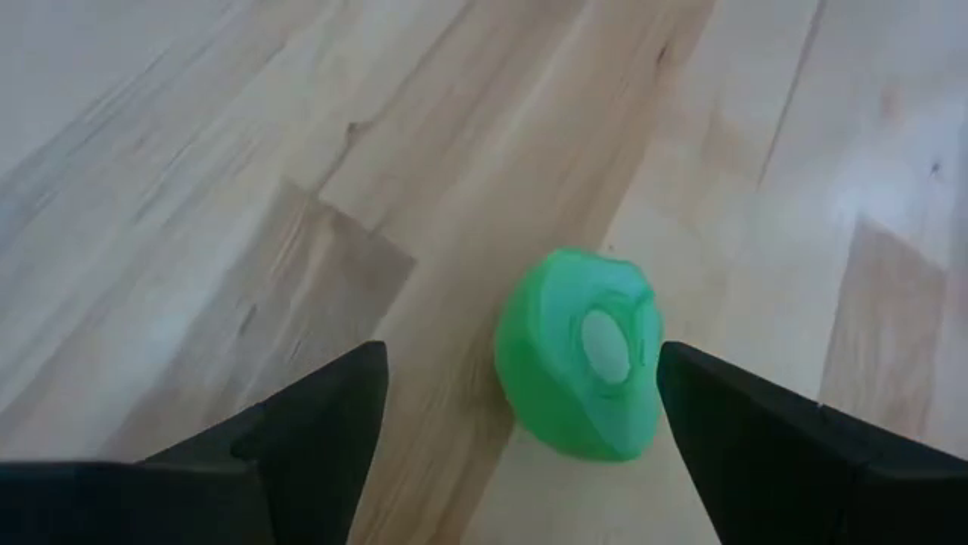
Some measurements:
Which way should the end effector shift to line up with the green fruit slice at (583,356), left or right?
Looks like right.
